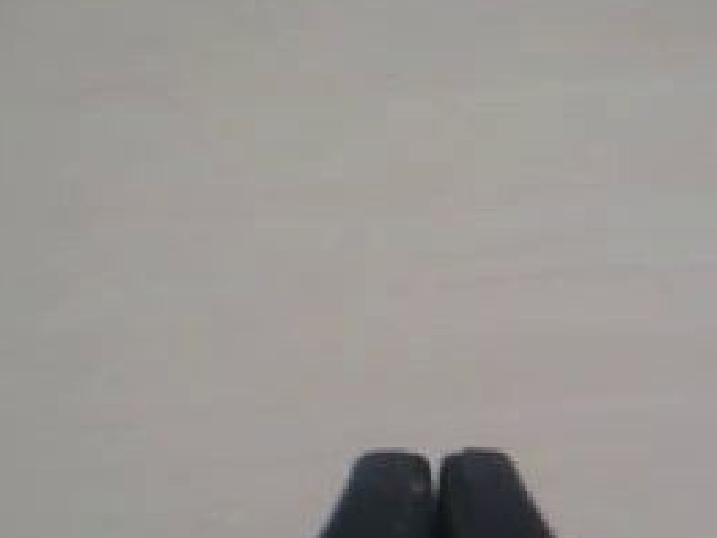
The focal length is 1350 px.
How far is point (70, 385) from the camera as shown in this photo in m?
0.414

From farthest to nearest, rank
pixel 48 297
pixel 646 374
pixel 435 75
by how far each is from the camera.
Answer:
pixel 435 75, pixel 48 297, pixel 646 374

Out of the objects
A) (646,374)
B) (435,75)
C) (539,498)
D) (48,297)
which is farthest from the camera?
(435,75)

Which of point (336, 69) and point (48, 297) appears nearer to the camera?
point (48, 297)

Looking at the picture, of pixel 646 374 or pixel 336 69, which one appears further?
pixel 336 69

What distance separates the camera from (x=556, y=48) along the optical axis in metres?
0.577

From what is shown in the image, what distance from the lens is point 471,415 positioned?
396mm

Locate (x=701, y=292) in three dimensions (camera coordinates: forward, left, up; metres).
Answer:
(0.436, -0.111, -0.008)

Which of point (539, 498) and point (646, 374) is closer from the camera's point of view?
point (539, 498)

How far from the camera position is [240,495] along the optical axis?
37.6 centimetres

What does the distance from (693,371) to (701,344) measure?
0.013 m

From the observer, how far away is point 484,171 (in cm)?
50.0

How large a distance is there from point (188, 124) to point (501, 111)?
0.408 ft

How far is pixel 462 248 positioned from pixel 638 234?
2.42 inches

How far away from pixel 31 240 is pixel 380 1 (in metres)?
0.222

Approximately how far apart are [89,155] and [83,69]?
0.071 metres

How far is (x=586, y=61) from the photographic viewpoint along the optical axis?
22.23 inches

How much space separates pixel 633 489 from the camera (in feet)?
1.212

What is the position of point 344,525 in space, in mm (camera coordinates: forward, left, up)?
(102, 1, -19)

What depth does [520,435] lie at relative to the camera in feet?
1.273

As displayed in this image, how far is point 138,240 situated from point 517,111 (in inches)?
6.32

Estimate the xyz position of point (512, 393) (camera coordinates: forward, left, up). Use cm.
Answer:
(40.2, -4.6, -3.7)

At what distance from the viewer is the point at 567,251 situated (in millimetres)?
457
